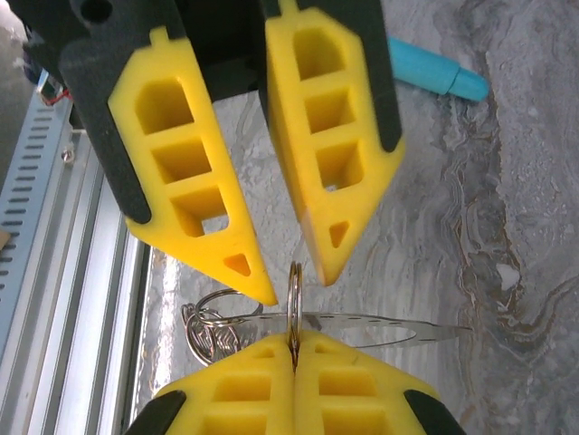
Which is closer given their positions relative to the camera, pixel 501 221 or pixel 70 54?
pixel 70 54

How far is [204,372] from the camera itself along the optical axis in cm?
7.1

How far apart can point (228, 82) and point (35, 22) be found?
2.23 inches

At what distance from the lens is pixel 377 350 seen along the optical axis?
26.3 centimetres

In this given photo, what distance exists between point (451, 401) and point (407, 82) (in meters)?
0.29

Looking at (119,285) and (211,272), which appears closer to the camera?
(211,272)

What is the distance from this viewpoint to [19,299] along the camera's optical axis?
0.28 m

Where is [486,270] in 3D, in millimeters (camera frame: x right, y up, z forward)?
(160, -43, 287)

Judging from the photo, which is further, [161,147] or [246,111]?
[246,111]

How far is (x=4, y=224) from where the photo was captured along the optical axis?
299 millimetres

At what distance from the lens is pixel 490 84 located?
0.36m

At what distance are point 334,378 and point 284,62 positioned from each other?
0.07 m

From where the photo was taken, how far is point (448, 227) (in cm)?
30.2

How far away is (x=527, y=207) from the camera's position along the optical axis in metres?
0.31

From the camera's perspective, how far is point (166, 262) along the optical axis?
0.29 m

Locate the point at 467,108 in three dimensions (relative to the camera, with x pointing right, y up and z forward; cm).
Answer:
(17.7, 11.0, 35.2)

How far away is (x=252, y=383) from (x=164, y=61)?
6.9cm
